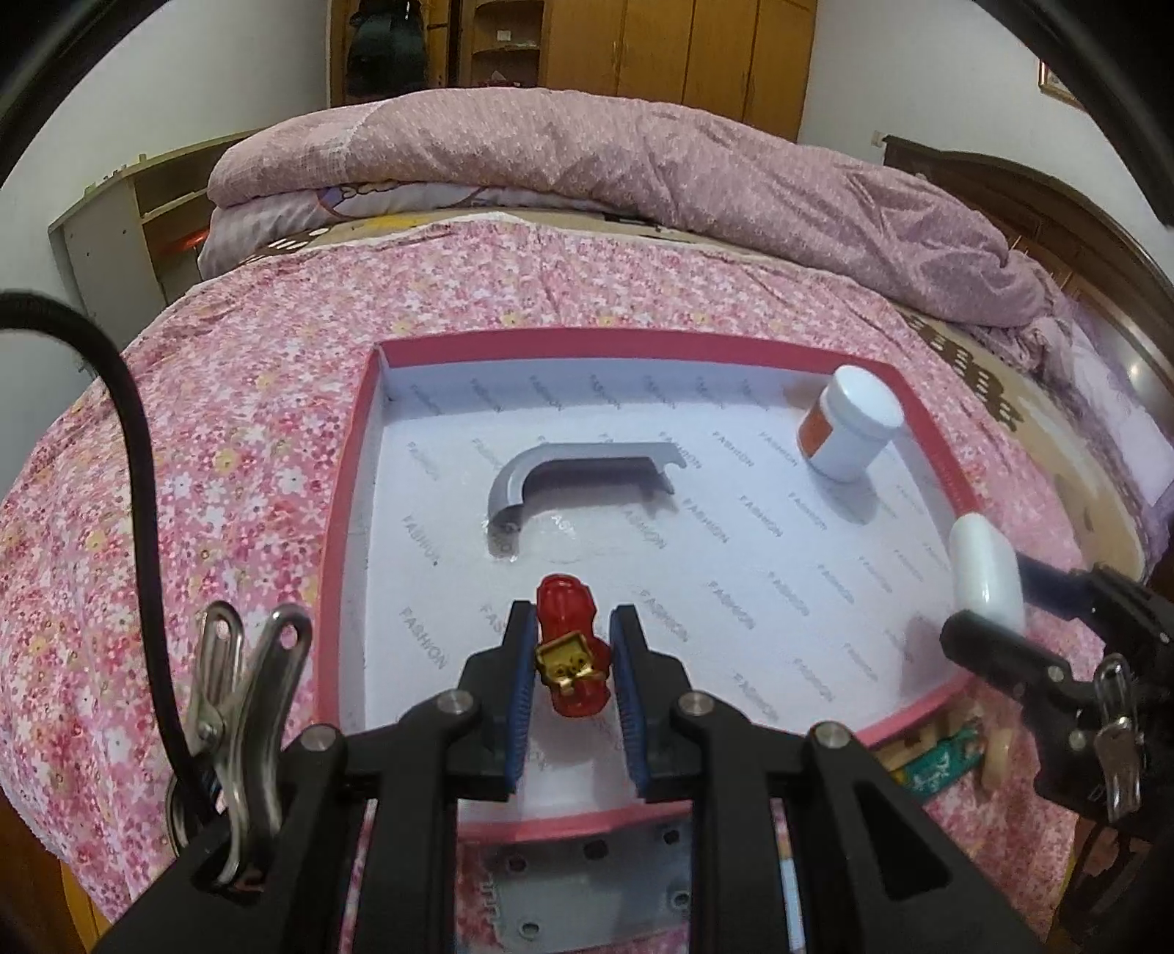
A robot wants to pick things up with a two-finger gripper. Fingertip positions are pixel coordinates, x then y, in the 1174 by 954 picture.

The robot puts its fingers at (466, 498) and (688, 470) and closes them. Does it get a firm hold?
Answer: Yes

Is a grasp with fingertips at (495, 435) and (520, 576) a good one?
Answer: Yes

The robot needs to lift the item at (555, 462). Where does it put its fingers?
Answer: [[562, 438], [591, 507]]

